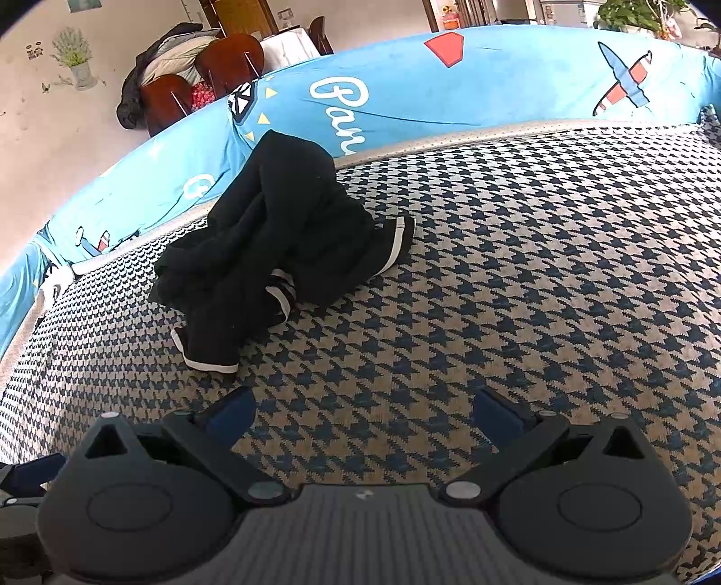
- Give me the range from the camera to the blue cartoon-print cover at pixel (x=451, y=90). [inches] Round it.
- Estimated at 16 in.
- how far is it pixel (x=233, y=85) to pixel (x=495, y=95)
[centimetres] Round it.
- Best guess: 153 cm.
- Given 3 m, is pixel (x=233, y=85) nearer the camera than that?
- Yes.
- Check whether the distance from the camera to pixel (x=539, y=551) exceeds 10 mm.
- Yes.
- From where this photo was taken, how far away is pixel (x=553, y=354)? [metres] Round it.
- 0.19 m, roughly.
